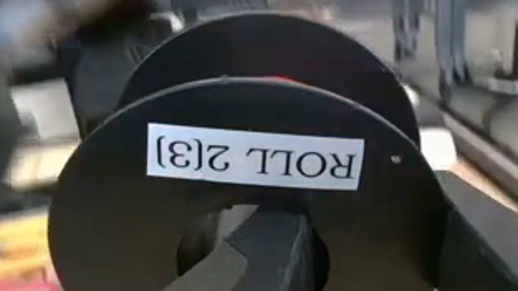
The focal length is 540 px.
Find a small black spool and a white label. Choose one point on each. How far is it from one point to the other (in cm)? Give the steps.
Small black spool: at (124, 212), depth: about 9.0 cm
White label: at (199, 154), depth: about 8.6 cm
Difference in the image plane: about 1.7 cm
Depth difference = 9.0 - 8.6 = 0.4 cm
Total distance = sqrt(difference in the image plane^2 + depth difference^2) = sqrt(1.7^2 + 0.4^2) = 1.7 cm
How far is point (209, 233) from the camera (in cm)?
9.5
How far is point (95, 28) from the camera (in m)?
0.15
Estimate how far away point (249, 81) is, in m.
0.08
